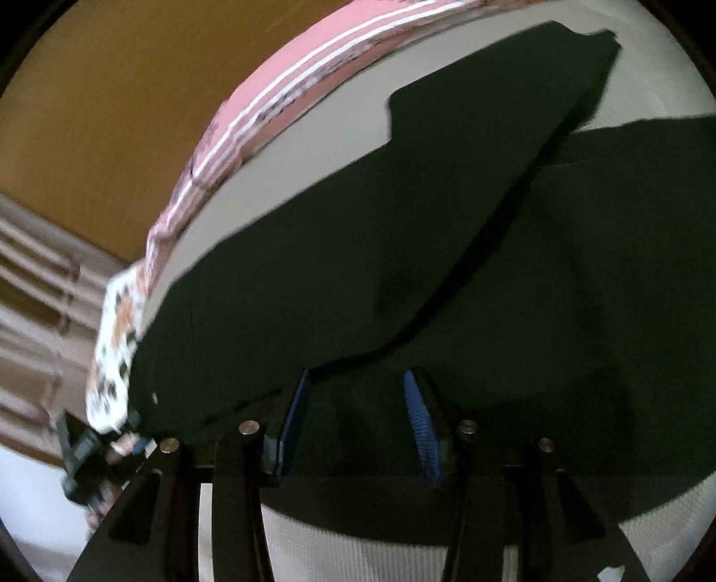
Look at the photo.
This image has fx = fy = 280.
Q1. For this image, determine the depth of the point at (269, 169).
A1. That's 35 centimeters.

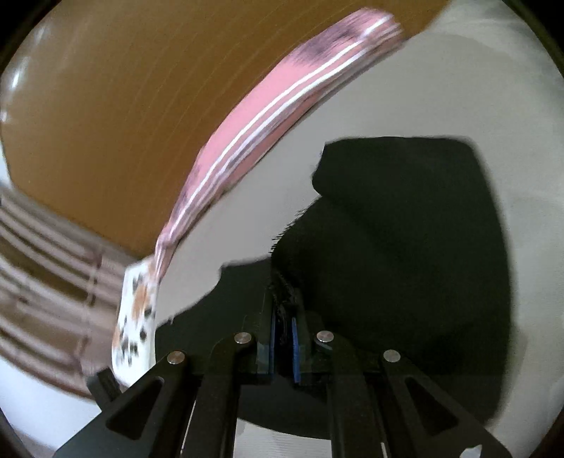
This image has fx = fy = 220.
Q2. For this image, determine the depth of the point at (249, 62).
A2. That's 41 centimeters.

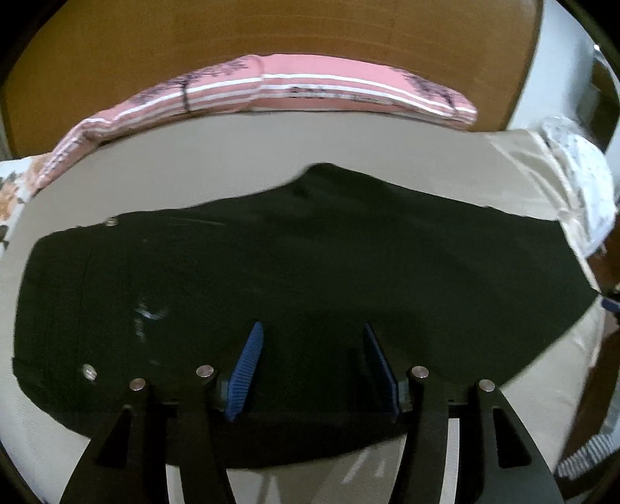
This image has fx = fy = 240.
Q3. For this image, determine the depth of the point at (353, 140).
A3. That's 33 centimeters.

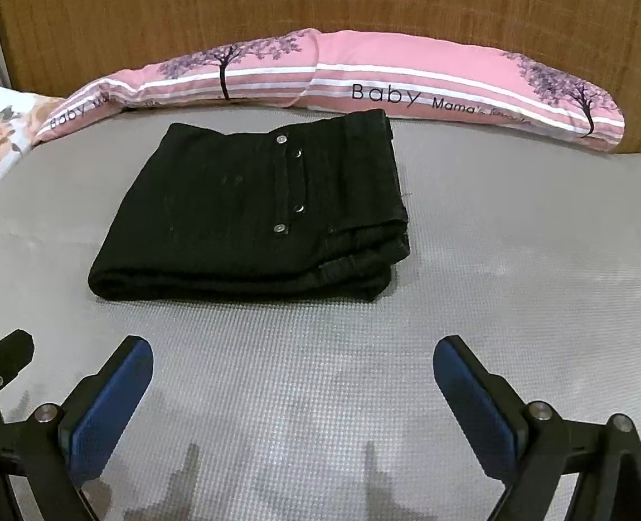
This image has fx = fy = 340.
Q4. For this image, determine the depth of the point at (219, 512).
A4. That's 16 centimeters.

